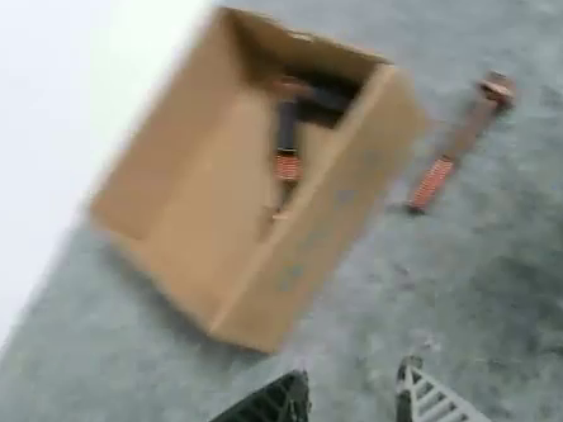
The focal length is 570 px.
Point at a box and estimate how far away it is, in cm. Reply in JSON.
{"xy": [246, 241], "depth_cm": 35.3}
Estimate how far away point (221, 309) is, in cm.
27.3
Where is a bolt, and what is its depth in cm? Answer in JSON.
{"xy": [458, 142], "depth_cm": 29.5}
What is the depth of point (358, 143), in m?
0.27
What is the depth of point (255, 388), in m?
0.32
